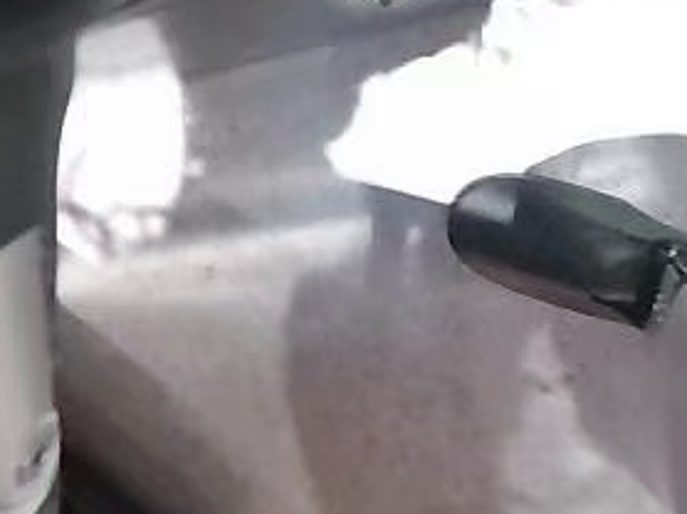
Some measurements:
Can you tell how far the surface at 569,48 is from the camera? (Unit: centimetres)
52.6 cm, roughly.
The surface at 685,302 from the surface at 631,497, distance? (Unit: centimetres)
Roughly 33.9 cm in a straight line.
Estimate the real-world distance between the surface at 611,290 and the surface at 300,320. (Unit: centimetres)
It's about 22.5 cm.
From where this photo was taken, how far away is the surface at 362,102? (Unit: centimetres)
56.2 cm.
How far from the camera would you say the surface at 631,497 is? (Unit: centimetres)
It's 58.7 cm away.
